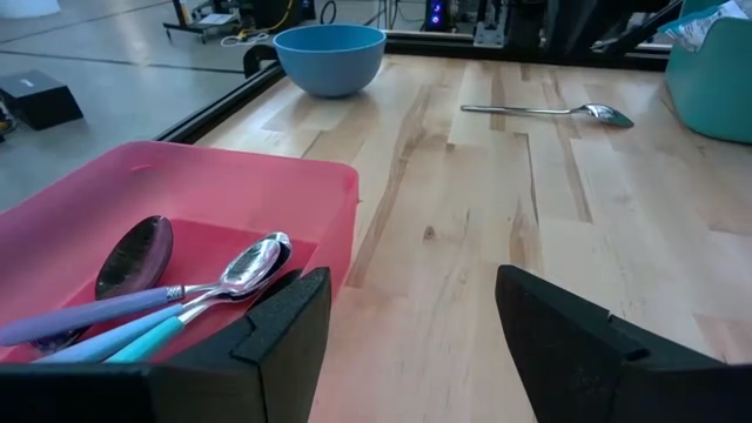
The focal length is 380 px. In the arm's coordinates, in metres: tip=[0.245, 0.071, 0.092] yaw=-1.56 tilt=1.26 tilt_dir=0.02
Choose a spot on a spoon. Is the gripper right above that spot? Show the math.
Spoon: pixel (546, 112)
Where the gripper would land: below the picture
Error right in the picture ~ 0.199 m
Error up in the picture ~ 0.385 m
Picture right, in the arm's axes = (cos(yaw), sin(yaw)) = (cos(-1.56), sin(-1.56)) = (0.011, -1.000)
Picture up, in the arm's axes = (-sin(yaw), cos(yaw)) = (1.000, 0.011)
Move = error right * picture right + error up * picture up = 0.199 * (0.011, -1.000) + 0.385 * (1.000, 0.011) = (0.387, -0.195) m
Target = tip + move = (0.245, 0.071) + (0.387, -0.195) = (0.632, -0.124) m
Length of the move = sqrt(0.387**2 + (-0.195)**2) = 0.433 m
Lined up (within 0.02 m)? 0.433 >= 0.02, so no
